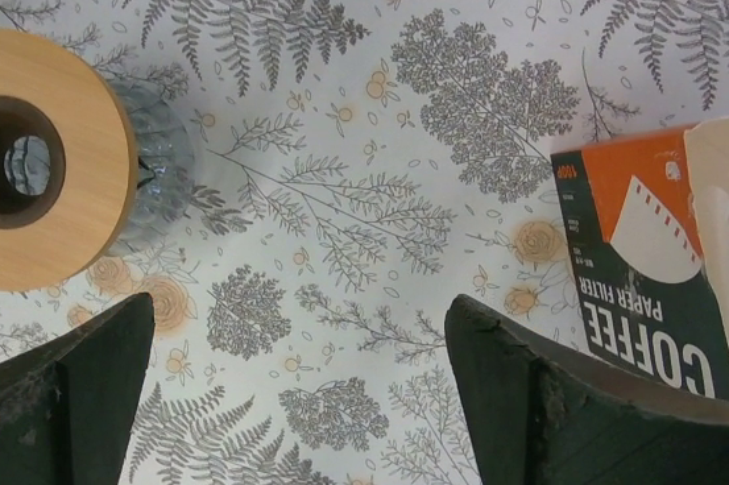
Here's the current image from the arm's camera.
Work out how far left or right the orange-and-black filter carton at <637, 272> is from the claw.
6.7 inches right

